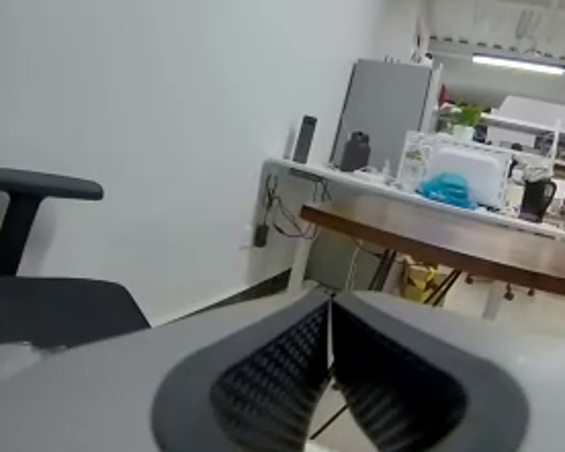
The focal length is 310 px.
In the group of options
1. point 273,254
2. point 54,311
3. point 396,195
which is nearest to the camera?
point 54,311

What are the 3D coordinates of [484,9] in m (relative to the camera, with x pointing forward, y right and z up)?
(2.301, 2.161, 2.218)

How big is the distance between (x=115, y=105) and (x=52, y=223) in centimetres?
31.9

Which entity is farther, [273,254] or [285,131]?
[273,254]

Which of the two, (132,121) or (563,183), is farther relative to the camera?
(563,183)

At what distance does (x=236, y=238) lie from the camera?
1.30 meters

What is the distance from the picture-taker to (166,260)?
1.02 meters

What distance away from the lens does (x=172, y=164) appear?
896 mm

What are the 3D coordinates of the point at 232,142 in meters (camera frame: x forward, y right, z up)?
(1.068, -0.183, 0.292)

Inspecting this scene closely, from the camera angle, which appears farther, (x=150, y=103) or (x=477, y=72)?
(x=477, y=72)

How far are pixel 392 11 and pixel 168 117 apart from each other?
2097 mm

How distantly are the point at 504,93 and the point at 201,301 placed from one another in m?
4.33

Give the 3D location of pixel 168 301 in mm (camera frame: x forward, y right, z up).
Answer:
(1088, -392, -272)

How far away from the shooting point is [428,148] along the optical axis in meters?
1.14

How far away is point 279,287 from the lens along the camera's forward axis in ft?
5.64

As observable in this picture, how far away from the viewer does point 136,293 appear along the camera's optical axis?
3.137 feet

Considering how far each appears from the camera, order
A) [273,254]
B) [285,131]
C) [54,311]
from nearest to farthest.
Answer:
[54,311], [285,131], [273,254]

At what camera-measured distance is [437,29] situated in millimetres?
3104

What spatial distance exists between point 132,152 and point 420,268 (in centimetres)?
185.8

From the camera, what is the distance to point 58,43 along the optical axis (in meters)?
0.50

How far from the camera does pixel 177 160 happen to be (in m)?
0.90

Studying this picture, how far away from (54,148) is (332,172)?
93.1 cm

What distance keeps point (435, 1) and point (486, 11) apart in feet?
2.11
